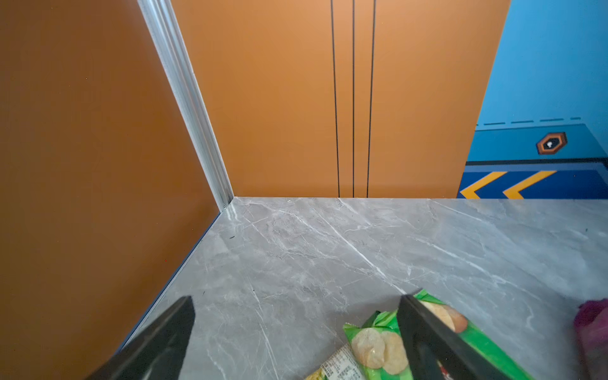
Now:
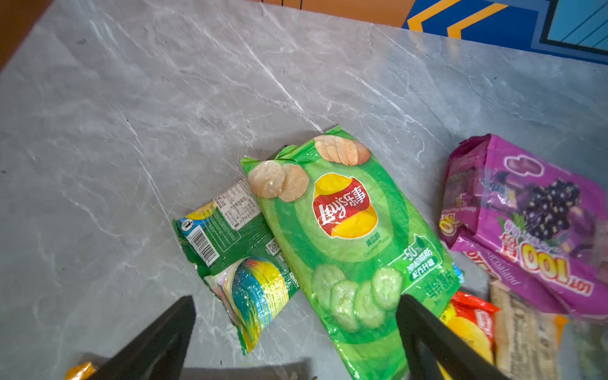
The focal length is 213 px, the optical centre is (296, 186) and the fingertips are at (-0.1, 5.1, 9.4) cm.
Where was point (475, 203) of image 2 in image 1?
out of view
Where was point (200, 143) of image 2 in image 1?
[304, 308]
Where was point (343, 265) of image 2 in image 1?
out of view
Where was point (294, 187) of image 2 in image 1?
[396, 358]
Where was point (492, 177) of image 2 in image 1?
out of view
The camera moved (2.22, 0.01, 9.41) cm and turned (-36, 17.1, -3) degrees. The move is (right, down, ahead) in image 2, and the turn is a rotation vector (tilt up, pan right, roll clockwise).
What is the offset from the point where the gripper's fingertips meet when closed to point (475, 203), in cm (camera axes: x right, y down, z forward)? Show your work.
Match in image 1: out of view, so can't triangulate
Depth ≈ 22.1 cm
Right of the camera = (x - centre x) * depth / focal length = (475 - 296) * 22.1 / 213 = 18.6 cm
Down from the camera = (y - centre y) * depth / focal length = (203 - 186) * 22.1 / 213 = 1.8 cm
Offset = (right, down, depth) - fingertips = (18.6, 1.8, 22.1) - (-0.1, 5.1, 9.4) = (18.7, -3.3, 12.7) cm
Would the fingertips close on that exact spot? no
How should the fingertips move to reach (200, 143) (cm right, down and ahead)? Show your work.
Match in image 1: (304, 308)
Lens distortion: small
Corrected for the turn = (304, 308) rotated by (36, -17.1, 3) degrees = (238, 162)
Disparity in x = 238 - 200 = 38 px
Pixels from centre = 238 - 296 = -58 px
Depth = (focal length * move right - pixels from centre * move ahead) / disparity = (213 * 2.22 - (-58) * 9.41) / 38 = (472.86 - (-545.78)) / 38 = 1018.64 / 38 = 26.8 cm
Right of the camera ≈ -12.1 cm
Down from the camera ≈ -5.0 cm
Offset = (right, down, depth) - fingertips = (-12.1, -5.0, 26.8) - (-0.1, 5.1, 9.4) = (-12.0, -10.1, 17.4) cm
Would the fingertips close on that exact spot? no
